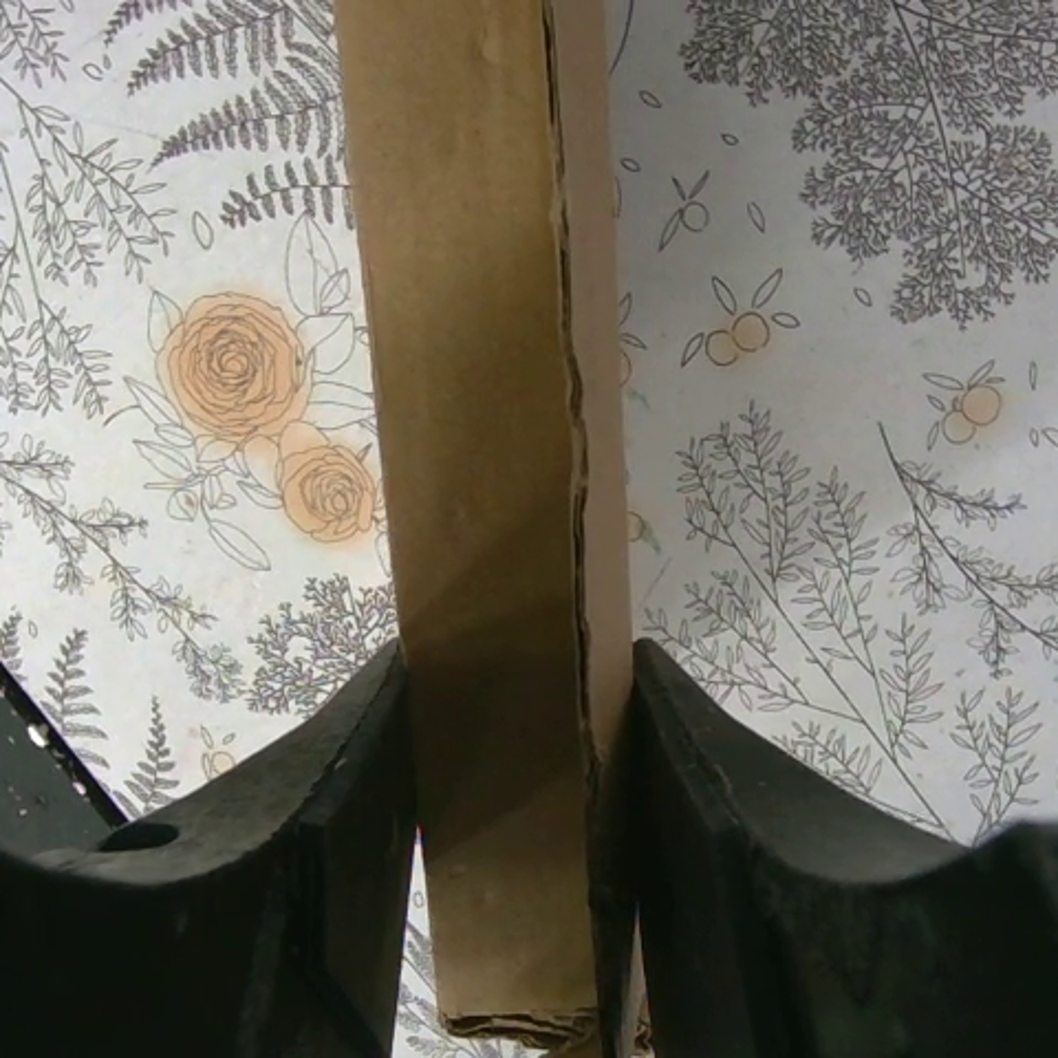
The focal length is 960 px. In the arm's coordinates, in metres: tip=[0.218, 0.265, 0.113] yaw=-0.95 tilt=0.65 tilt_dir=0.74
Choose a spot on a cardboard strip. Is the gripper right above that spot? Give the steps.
Cardboard strip: at (477, 153)
Going straight down, the gripper lands at: (524, 656)
Offset right in the picture ≈ -0.002 m
Offset up in the picture ≈ 0.070 m
Picture right, in the arm's axes = (cos(yaw), sin(yaw)) = (cos(-0.95), sin(-0.95)) = (0.582, -0.813)
Picture up, in the arm's axes = (-sin(yaw), cos(yaw)) = (0.813, 0.582)
Move = offset right × picture right + offset up × picture up = -0.002 × (0.582, -0.813) + 0.070 × (0.813, 0.582) = (0.056, 0.042) m
Target = tip + move = (0.218, 0.265) + (0.056, 0.042) = (0.274, 0.307) m
Length of the move = √(0.056² + 0.042²) = 0.070 m
Lined up (within 0.02 m)? 0.070 ≥ 0.02, so no
